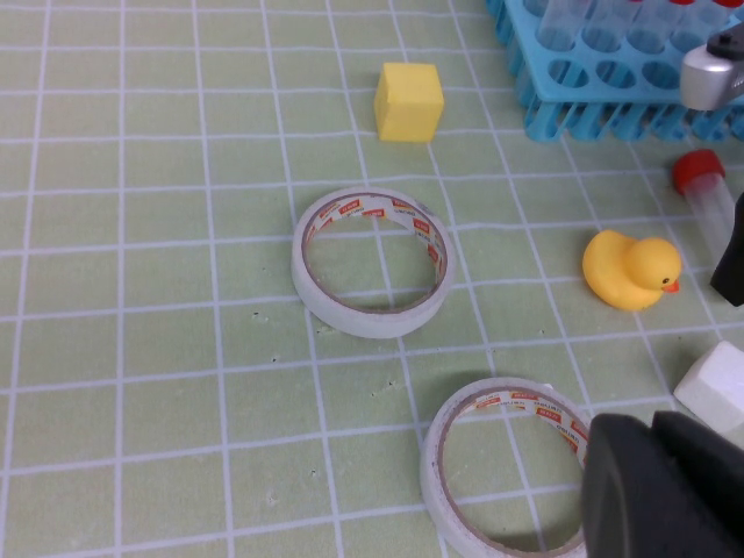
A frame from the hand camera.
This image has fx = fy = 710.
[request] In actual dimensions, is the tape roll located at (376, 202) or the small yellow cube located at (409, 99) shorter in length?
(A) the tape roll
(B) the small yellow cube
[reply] B
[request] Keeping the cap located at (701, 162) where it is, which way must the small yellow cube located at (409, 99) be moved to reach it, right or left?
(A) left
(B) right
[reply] B
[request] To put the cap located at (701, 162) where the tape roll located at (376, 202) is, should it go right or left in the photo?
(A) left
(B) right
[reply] A
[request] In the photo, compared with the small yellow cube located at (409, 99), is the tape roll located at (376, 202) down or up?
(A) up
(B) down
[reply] B
